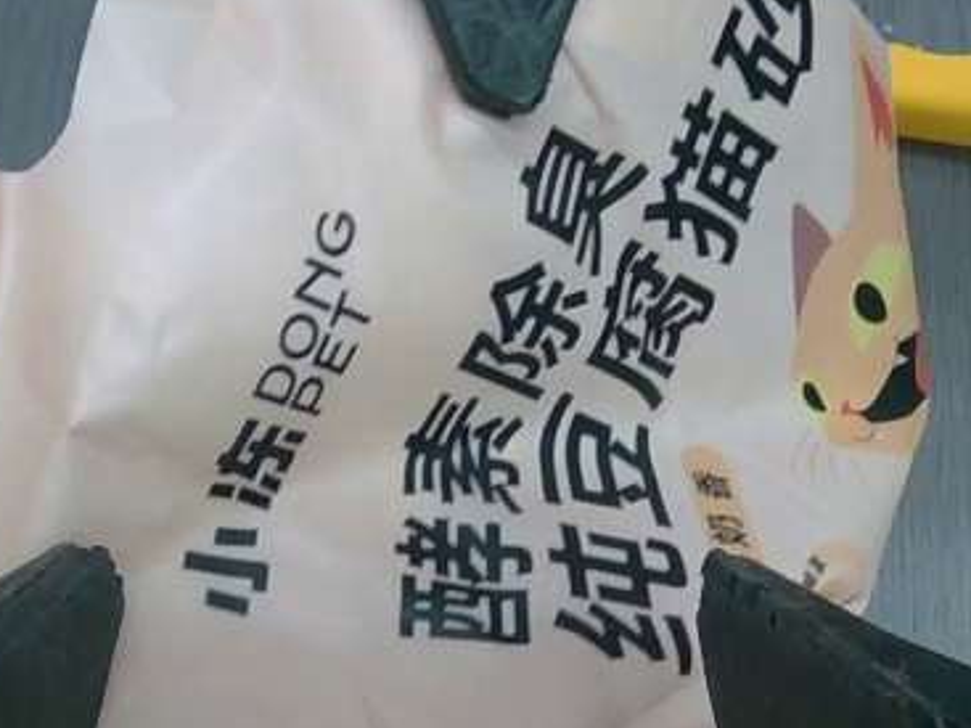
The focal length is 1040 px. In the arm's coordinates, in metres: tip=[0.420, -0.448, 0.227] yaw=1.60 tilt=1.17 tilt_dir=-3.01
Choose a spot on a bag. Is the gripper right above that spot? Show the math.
Bag: pixel (406, 382)
Where the gripper would land: (435, 593)
Gap right in the picture ≈ -0.003 m
Gap up in the picture ≈ 0.033 m
Picture right, in the arm's axes = (cos(yaw), sin(yaw)) = (cos(1.60), sin(1.60)) = (-0.029, 1.000)
Picture up, in the arm's axes = (-sin(yaw), cos(yaw)) = (-1.000, -0.029)
Move = gap right × picture right + gap up × picture up = -0.003 × (-0.029, 1.000) + 0.033 × (-1.000, -0.029) = (-0.033, -0.004) m
Target = tip + move = (0.420, -0.448) + (-0.033, -0.004) = (0.387, -0.452) m
Distance to move = √((-0.033)² + (-0.004)²) = 0.033 m
Lined up (within 0.02 m)? 0.033 ≥ 0.02, so no
